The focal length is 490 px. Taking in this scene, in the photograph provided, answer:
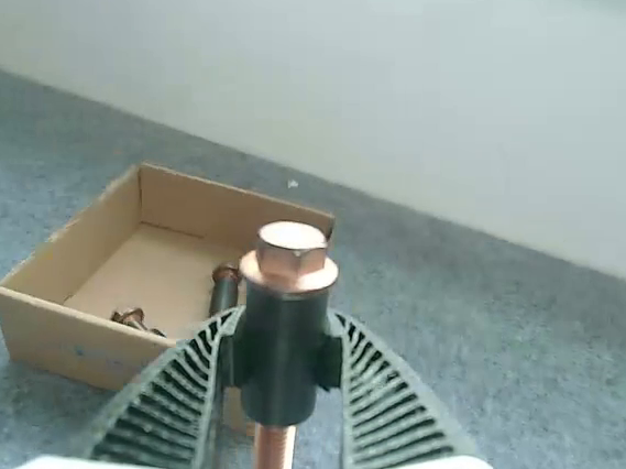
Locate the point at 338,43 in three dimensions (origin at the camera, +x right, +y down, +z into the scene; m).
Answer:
(0.023, -0.171, 0.441)

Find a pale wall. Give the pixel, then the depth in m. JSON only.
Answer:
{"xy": [442, 83], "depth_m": 0.427}

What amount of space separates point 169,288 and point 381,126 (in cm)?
24.7

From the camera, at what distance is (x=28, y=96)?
0.552 meters

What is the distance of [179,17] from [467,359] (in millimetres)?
405

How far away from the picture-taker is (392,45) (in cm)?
42.6

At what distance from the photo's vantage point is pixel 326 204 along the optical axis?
0.471 meters

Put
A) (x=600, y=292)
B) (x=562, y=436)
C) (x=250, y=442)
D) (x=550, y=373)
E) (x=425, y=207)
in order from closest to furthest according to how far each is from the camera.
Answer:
(x=250, y=442), (x=562, y=436), (x=550, y=373), (x=600, y=292), (x=425, y=207)

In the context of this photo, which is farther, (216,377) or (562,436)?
(562,436)

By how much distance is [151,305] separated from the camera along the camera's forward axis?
326mm

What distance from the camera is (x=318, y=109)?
1.571 feet

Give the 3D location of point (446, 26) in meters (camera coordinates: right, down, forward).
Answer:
(0.109, -0.170, 0.405)

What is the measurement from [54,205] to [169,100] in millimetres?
189

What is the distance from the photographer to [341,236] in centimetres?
43.3

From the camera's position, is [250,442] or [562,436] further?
[562,436]

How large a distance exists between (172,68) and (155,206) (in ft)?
0.662

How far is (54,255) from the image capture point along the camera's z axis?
291mm

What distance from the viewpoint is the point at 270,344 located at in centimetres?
10.7
